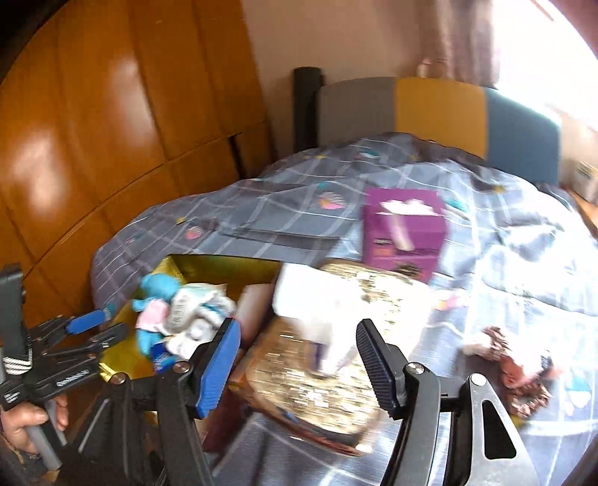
At what distance from the camera does the spot at column 431, row 220 appear? Answer in a sentence.
It's roughly 22.4 cm from the lens.
Compare the spot at column 376, row 104 with the spot at column 351, row 388: which one is closer to the camera? Answer in a sentence.
The spot at column 351, row 388 is in front.
How far is it from the spot at column 376, row 104 over to the spot at column 453, row 269? Answer in a sentence.
It's about 79.7 cm.
Give me the difference in range between the spot at column 246, row 69 and the spot at column 359, row 203, the first being farther. Answer in a sentence.
The gap is 51.7 cm.
When you look at this photo, can you tell me which of the two, the spot at column 453, row 269 or the spot at column 156, row 168, is positioned farther away from the camera that took it? Tell me briefly.
The spot at column 156, row 168, I'd say.
